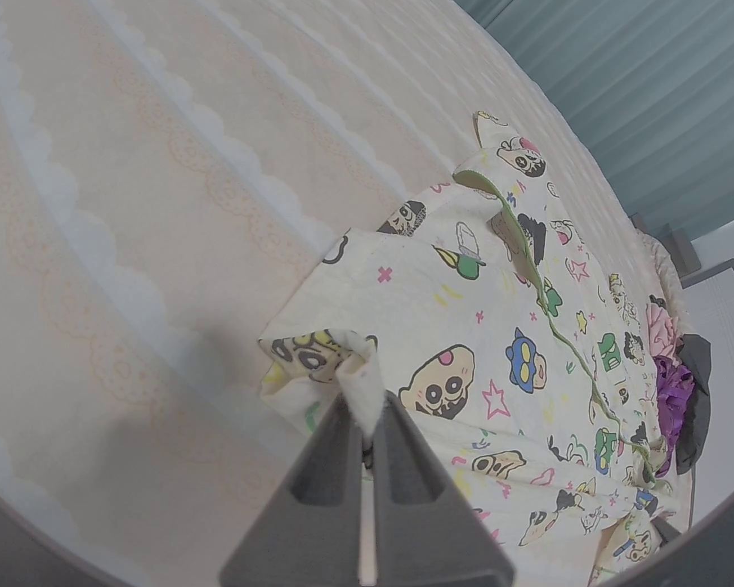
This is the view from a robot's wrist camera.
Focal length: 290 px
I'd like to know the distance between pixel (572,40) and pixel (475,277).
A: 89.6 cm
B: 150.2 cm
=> B: 150.2 cm
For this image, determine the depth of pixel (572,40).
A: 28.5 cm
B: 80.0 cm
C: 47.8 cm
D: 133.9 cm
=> B: 80.0 cm
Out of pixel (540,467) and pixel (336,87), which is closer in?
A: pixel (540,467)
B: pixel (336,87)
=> A: pixel (540,467)
